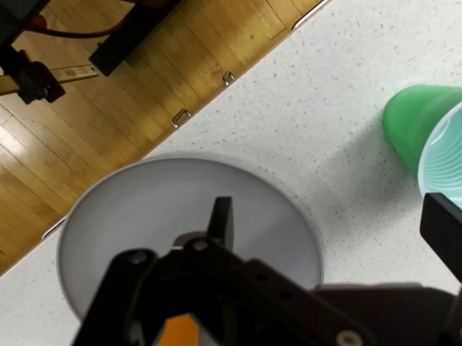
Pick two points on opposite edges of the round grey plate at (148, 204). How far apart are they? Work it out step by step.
Actual size ≈ 23.6 cm
Edges: (59, 246), (301, 214)
Size in the image = √((301 − 59)² + (246 − 214)²) = 244 px
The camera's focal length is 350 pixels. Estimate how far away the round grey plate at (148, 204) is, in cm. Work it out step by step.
Distance = focal length × actual size ÷ size in the image = 350 × 23.6 ÷ 244 = 33.9 cm
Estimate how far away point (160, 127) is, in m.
1.19
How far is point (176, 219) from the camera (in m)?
0.34
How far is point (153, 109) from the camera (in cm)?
117.1
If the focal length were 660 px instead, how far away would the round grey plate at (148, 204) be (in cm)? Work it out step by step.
Distance = focal length × actual size ÷ size in the image = 660 × 23.6 ÷ 244 = 63.8 cm
